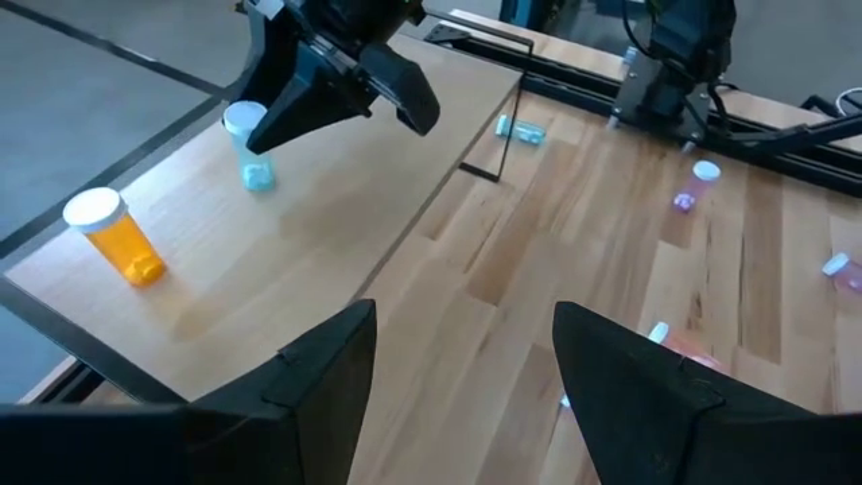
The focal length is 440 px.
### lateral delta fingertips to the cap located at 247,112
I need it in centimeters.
left by 13.1

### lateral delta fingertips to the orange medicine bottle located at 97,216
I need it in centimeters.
left by 18.8

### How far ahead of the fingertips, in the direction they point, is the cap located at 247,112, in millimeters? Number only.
194

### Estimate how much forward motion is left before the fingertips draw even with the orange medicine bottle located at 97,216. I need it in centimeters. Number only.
12.2

